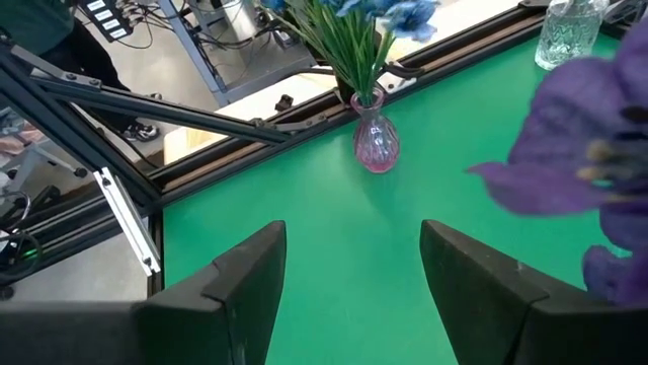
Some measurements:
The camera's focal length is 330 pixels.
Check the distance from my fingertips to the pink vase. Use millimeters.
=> 298
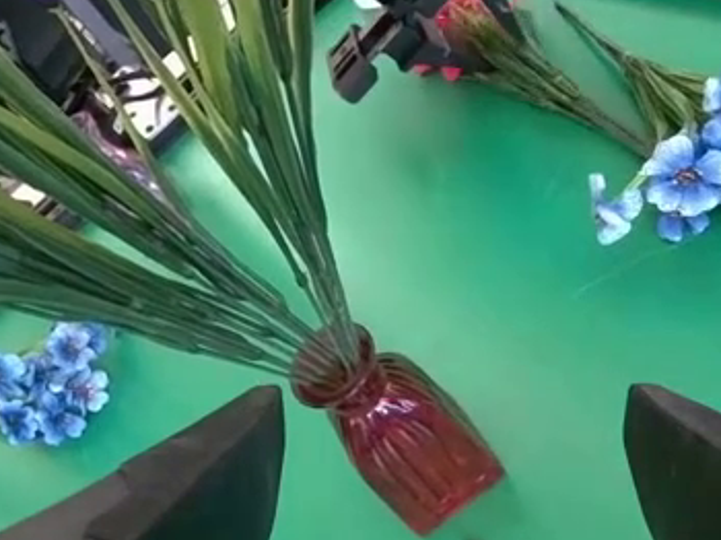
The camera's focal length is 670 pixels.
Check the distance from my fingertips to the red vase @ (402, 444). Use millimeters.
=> 174
